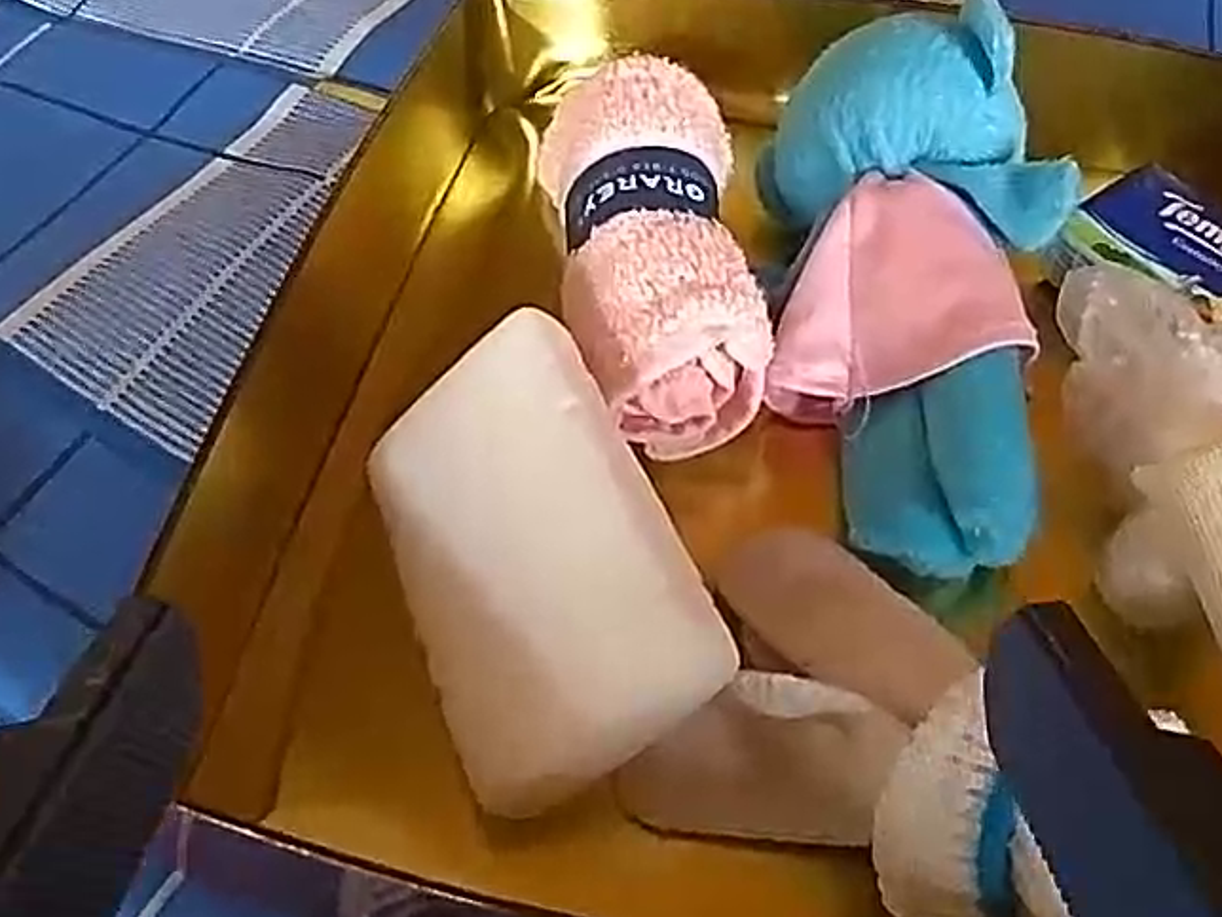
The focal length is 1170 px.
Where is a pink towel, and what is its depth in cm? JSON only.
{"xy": [659, 295], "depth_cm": 25.9}
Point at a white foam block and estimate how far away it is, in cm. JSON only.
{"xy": [564, 612], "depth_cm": 21.0}
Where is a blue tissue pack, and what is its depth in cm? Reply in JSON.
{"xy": [1154, 226], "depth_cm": 29.4}
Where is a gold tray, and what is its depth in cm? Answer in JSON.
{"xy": [321, 733], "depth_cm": 22.6}
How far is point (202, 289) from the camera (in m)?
0.316
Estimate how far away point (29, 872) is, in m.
0.071
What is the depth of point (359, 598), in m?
0.251
